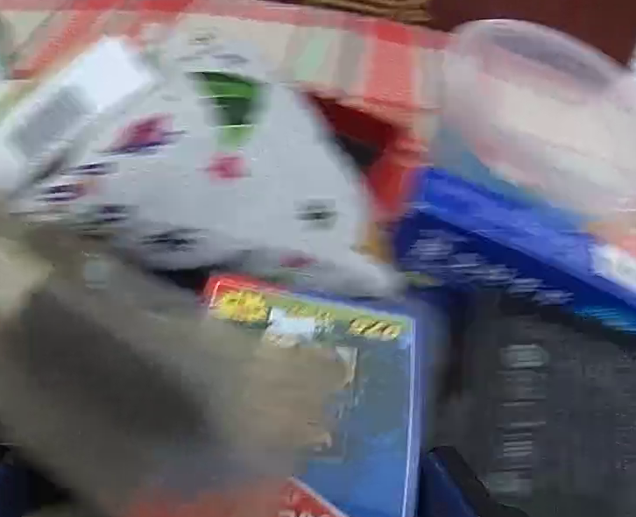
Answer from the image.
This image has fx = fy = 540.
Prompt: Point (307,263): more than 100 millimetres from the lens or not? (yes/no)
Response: yes

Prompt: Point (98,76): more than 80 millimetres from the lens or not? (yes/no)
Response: yes

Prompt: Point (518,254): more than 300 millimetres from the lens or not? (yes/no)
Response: no

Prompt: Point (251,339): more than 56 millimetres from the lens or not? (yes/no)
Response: yes

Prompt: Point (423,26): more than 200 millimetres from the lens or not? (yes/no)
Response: yes

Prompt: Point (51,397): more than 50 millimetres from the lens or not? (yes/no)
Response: yes

